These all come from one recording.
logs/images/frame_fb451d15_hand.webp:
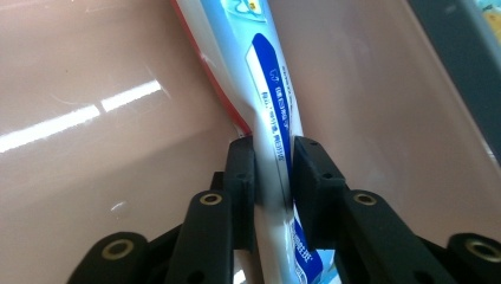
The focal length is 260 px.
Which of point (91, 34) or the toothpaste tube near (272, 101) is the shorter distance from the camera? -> toothpaste tube near (272, 101)
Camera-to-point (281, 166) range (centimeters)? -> 9.3
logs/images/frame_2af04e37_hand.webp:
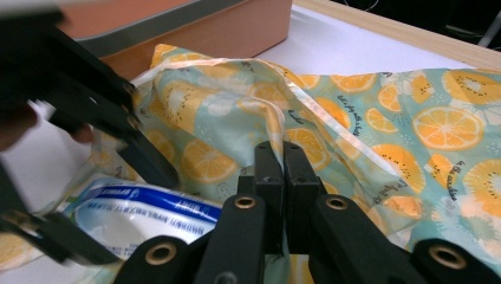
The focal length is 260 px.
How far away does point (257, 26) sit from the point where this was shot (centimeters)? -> 28.8
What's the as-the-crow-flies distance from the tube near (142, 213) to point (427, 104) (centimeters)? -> 25.0
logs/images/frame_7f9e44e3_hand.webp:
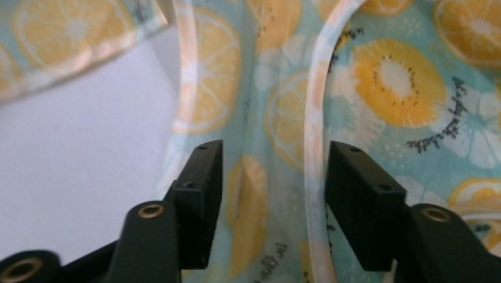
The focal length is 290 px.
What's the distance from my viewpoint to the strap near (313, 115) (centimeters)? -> 10.2
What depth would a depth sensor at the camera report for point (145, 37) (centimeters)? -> 15.0
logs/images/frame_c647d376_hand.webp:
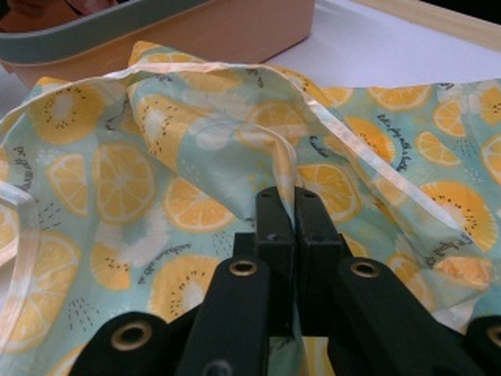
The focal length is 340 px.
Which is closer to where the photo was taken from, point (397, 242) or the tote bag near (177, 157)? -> tote bag near (177, 157)
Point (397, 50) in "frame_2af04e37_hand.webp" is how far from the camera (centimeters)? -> 31.6
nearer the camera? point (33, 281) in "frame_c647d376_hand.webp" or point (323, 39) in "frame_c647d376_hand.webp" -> point (33, 281) in "frame_c647d376_hand.webp"
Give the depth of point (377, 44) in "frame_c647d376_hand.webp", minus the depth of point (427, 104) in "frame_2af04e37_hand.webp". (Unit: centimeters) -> 8.7
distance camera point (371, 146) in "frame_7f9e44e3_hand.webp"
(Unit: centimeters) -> 11.2
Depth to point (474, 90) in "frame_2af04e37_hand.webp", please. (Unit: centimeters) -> 22.8
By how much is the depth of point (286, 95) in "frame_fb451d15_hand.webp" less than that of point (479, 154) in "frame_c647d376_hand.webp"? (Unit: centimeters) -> 12.0
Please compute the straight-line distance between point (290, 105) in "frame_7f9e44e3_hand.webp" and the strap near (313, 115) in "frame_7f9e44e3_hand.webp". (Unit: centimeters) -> 1.1
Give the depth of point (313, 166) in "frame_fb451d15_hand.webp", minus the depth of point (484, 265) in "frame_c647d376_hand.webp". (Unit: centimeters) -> -8.1
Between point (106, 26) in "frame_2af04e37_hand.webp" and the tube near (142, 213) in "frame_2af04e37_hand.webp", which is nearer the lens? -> tube near (142, 213) in "frame_2af04e37_hand.webp"
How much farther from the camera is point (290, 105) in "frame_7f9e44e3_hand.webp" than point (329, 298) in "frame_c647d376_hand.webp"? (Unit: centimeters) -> 3.3
